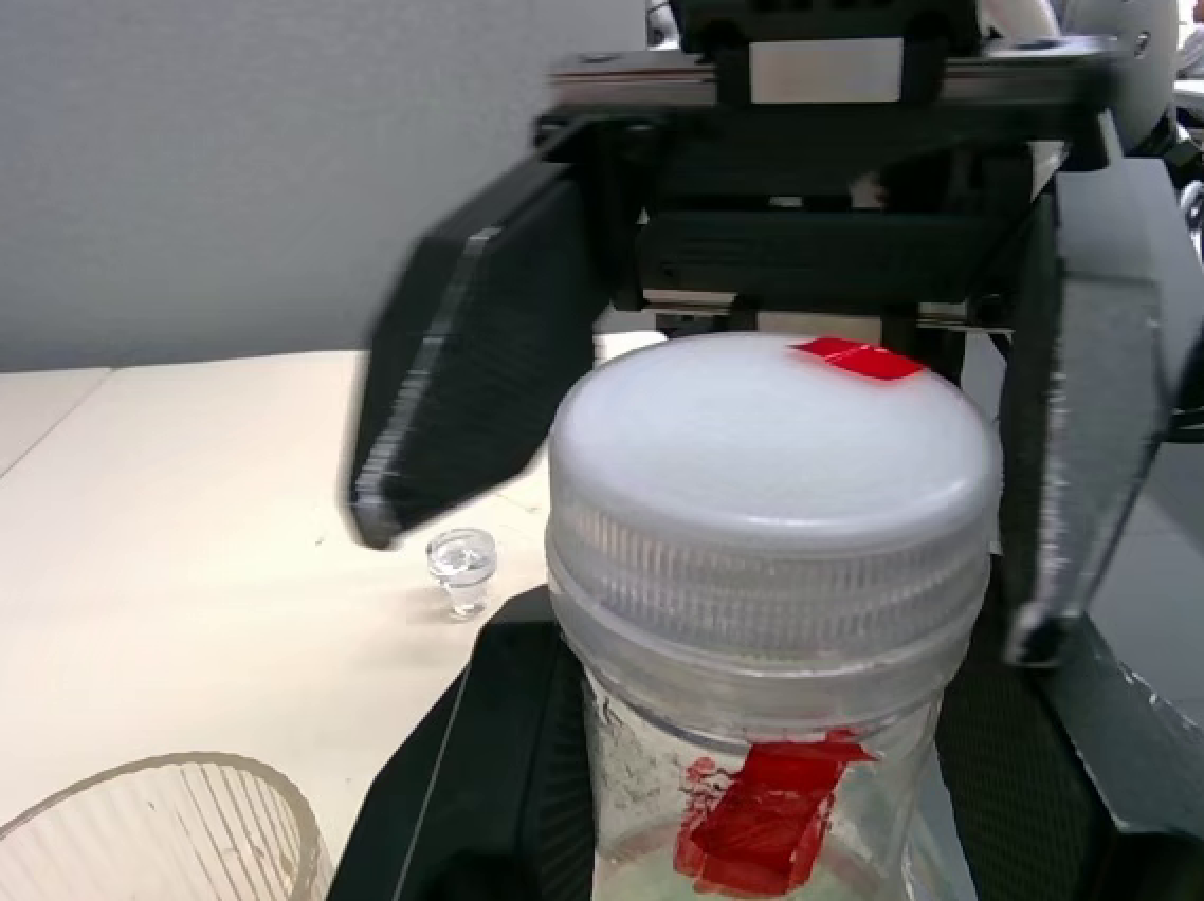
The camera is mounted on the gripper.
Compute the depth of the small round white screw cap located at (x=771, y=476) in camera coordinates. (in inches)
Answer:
2.3 inches
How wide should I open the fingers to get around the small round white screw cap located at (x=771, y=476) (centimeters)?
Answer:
3.3 centimeters
